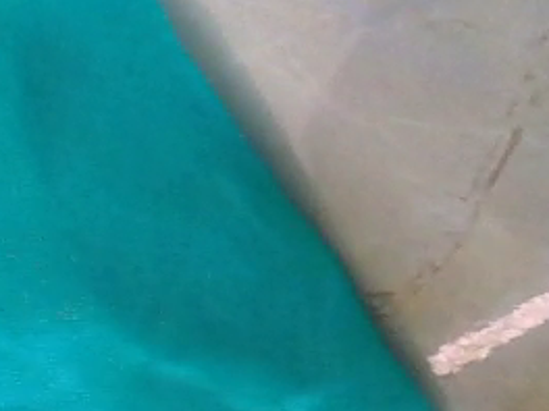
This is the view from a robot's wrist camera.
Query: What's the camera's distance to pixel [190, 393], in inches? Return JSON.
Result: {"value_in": 4.0}
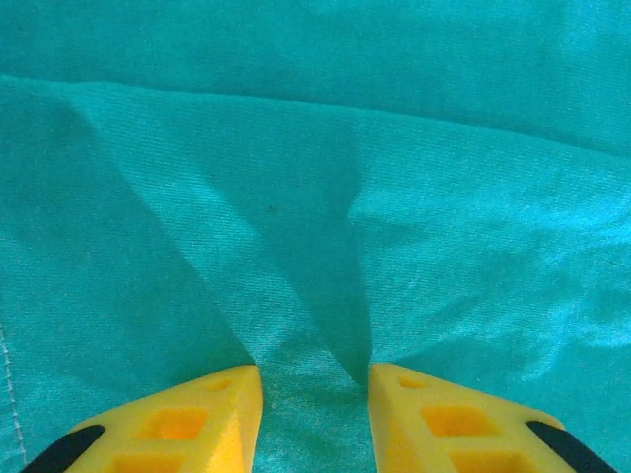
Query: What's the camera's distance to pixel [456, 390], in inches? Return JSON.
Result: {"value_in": 2.9}
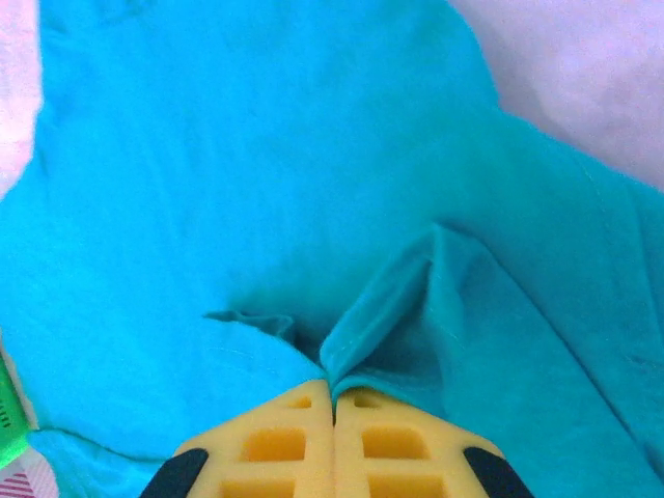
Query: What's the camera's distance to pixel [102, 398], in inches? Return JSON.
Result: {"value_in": 12.1}
